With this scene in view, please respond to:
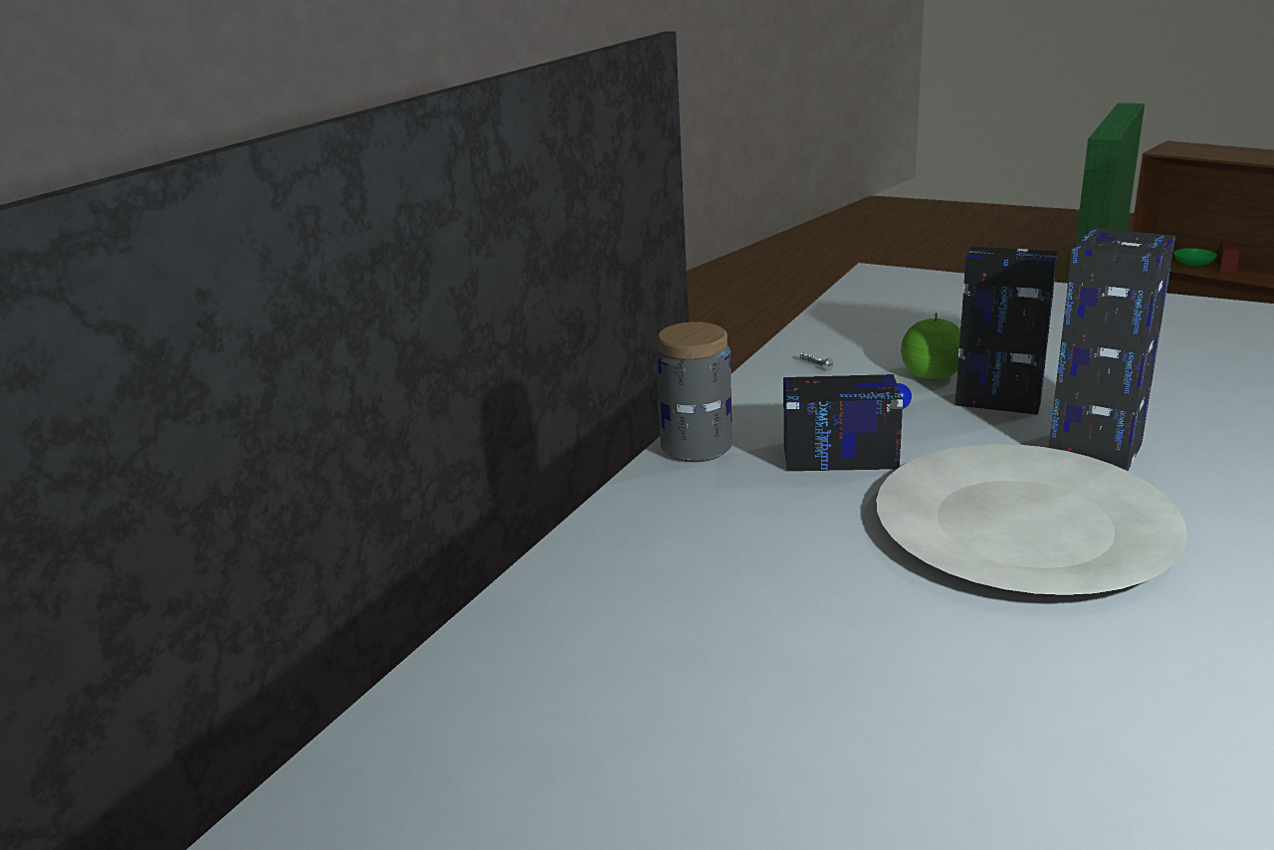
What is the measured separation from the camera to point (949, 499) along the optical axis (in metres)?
1.019

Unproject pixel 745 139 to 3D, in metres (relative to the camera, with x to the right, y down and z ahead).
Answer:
(0.487, -1.275, 4.777)

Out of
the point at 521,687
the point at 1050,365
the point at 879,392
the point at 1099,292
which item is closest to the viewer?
the point at 521,687

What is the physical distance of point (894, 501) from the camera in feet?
3.294

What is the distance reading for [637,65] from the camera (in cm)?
162.0

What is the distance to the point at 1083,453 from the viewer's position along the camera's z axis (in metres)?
1.059

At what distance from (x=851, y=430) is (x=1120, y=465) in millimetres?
260

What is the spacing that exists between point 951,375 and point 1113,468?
26.9cm

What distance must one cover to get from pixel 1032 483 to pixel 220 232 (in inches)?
32.09

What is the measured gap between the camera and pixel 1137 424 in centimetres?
104.0

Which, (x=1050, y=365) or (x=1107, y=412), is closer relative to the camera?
(x=1107, y=412)

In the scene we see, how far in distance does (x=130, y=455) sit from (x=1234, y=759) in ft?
2.999

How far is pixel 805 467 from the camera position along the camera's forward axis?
1092 mm

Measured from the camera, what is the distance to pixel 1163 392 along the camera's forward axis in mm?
1208

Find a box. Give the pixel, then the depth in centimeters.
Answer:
[1004, 328], 115.1 centimeters

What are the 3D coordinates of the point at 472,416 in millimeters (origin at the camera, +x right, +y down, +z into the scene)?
(-217, -11, 1406)

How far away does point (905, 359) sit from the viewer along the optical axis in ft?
4.157

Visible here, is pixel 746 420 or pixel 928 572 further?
pixel 746 420

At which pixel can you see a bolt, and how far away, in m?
[824,363], 1.315 m
